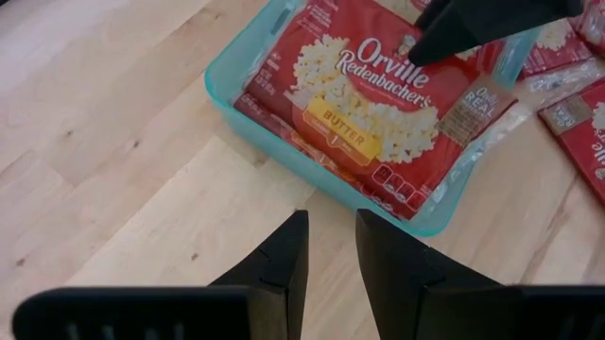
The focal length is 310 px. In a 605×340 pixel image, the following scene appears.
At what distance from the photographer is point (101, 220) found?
22.4 cm

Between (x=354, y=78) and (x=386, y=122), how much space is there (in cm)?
3.8

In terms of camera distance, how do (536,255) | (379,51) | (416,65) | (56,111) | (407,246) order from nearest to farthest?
(407,246)
(416,65)
(379,51)
(56,111)
(536,255)

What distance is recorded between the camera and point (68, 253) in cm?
21.6

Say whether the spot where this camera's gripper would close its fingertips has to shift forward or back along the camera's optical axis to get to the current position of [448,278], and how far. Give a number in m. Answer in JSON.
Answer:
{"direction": "back", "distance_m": 0.050}

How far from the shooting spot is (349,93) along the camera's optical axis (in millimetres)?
216

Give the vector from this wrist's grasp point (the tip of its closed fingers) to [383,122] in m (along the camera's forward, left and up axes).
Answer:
(0.103, -0.044, 0.054)

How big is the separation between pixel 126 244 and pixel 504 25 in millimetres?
277

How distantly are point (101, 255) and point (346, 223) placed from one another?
0.184 meters

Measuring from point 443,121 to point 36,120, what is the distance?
304 mm

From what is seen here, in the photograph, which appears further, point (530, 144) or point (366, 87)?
point (530, 144)

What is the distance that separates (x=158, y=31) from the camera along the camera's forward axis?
267 millimetres

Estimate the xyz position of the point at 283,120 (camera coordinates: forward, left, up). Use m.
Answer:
(0.227, 0.016, 0.039)

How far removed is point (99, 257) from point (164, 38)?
187mm

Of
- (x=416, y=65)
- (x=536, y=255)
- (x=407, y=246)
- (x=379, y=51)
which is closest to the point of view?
(x=407, y=246)

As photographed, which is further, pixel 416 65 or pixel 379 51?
pixel 379 51

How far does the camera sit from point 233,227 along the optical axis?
23.7 cm

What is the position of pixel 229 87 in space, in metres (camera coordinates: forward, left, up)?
(0.216, 0.053, 0.060)

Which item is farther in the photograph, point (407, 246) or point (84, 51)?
point (84, 51)

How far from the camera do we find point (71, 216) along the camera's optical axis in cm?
22.2

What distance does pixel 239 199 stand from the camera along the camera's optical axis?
9.55 inches

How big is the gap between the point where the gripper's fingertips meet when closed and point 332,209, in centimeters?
14.3

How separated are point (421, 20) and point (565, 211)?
0.757 ft

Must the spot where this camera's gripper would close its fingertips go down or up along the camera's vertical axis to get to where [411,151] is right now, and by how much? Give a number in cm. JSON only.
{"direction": "up", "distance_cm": 3.4}

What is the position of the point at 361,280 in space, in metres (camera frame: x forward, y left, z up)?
(0.241, -0.045, -0.085)

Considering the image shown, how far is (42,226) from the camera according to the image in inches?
8.56

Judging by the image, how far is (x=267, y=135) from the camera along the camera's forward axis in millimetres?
201
